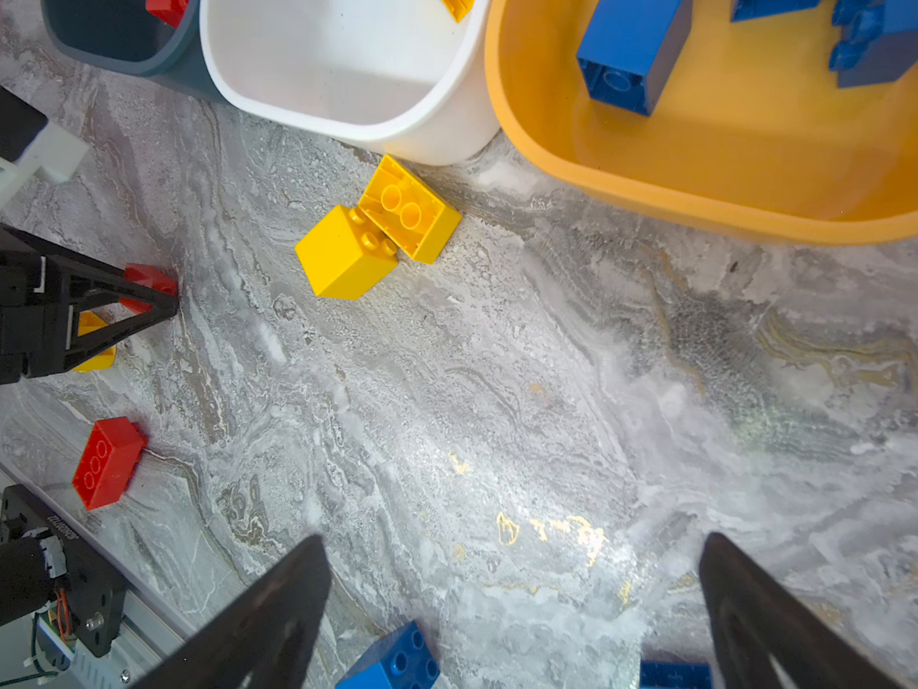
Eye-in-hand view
Query: If you cut the photo vertically between the red lego at pixel (112, 453) and the blue brick at pixel (636, 37), would the blue brick at pixel (636, 37) be on the right-hand piece?
Result: yes
Query: If one person said the red lego at pixel (112, 453) is left of the blue brick at pixel (636, 37) and another said the blue brick at pixel (636, 37) is left of the red lego at pixel (112, 453), which claim would be right, the first claim or the second claim?
Result: the first claim
